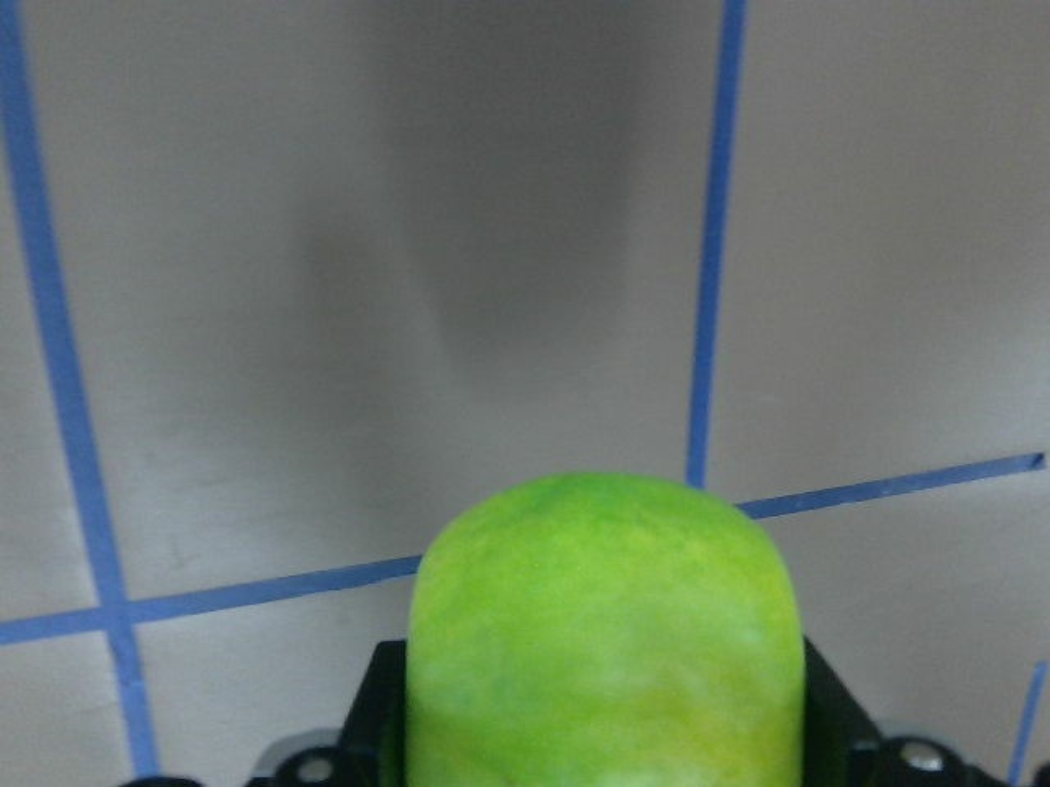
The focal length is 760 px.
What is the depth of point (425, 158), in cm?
27.2
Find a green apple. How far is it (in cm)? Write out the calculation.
Location: (607, 632)
Edges: (409, 630), (801, 630)
Size in the image = 801 - 409 = 392 px
Physical size ~ 7.3 cm
Distance = focal length * physical size / size in the image = 760 * 7.3 / 392 = 14.2 cm
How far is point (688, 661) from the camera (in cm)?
12.8
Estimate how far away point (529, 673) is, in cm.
12.7
